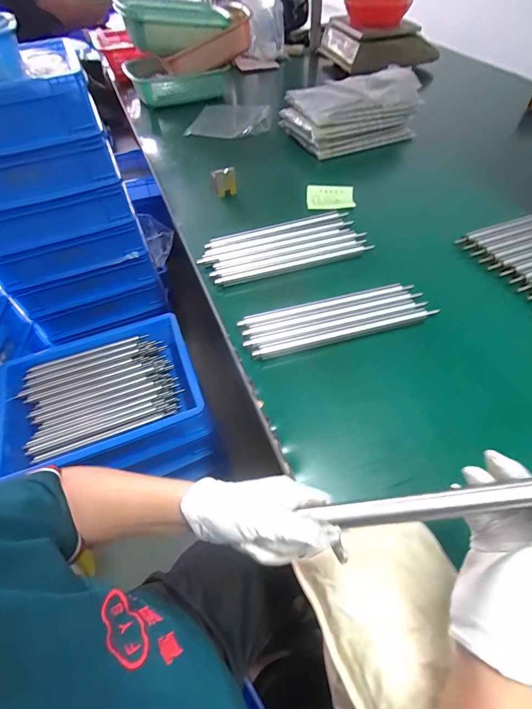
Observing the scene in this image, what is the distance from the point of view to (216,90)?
1.073 meters

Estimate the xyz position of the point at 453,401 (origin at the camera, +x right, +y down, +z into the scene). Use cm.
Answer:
(28.6, 7.2, 51.2)

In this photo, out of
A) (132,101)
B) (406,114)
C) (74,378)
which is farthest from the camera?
(132,101)

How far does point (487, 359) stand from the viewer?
0.501 m

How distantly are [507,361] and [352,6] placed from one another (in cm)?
122.1

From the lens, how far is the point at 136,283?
1.053 meters

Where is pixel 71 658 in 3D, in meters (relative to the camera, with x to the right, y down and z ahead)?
(-0.107, 0.168, 0.183)

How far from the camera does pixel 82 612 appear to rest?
0.206m

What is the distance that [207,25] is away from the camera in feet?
3.048

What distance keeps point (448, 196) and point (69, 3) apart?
1.688m

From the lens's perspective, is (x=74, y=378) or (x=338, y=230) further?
(x=74, y=378)

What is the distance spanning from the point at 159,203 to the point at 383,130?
1.035m

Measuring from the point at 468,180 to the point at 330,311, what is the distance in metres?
0.714

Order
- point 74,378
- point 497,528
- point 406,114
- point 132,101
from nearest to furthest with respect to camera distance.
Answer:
1. point 497,528
2. point 74,378
3. point 406,114
4. point 132,101

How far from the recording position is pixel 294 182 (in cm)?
74.9

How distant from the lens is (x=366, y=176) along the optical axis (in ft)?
2.932

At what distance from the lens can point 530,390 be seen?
0.470 meters

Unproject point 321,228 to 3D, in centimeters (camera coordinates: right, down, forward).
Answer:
(10.2, -22.9, 63.5)

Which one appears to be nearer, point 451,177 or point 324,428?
point 324,428

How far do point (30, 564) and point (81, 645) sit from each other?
2.26 inches

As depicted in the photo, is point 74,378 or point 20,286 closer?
point 74,378

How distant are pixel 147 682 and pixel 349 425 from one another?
0.421 metres

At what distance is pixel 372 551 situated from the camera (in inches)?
12.26
